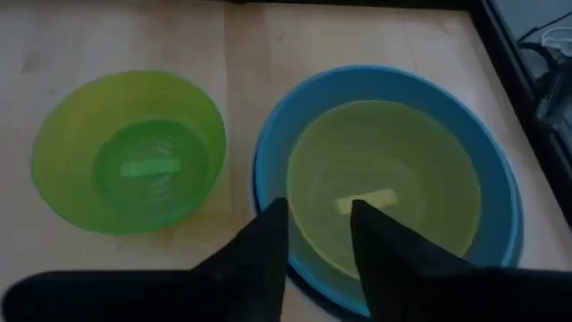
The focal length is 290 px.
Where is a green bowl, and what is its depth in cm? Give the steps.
Pixel: (130, 147)
Edge pixels: (128, 72), (128, 233)
Apparent size = 233 − 72 = 161 px
Physical size ≈ 12.0 cm
Distance from the camera = focal length × physical size / apparent size = 290 × 12.0 / 161 = 21.6 cm
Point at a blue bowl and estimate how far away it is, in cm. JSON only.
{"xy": [349, 84], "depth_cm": 20.1}
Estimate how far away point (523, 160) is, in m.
0.289
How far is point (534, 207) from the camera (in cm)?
27.0
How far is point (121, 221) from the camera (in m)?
0.211
